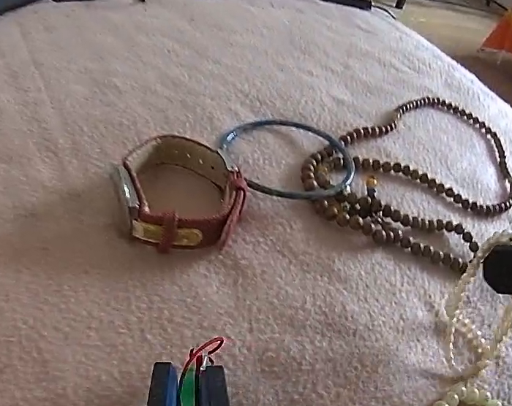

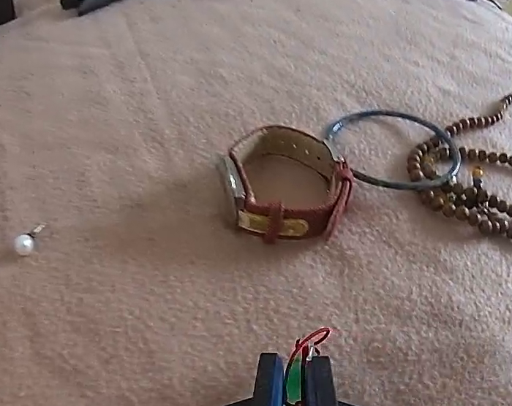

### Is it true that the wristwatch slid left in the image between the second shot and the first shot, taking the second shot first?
yes

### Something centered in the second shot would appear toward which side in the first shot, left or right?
left

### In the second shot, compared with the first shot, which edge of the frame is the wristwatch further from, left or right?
left

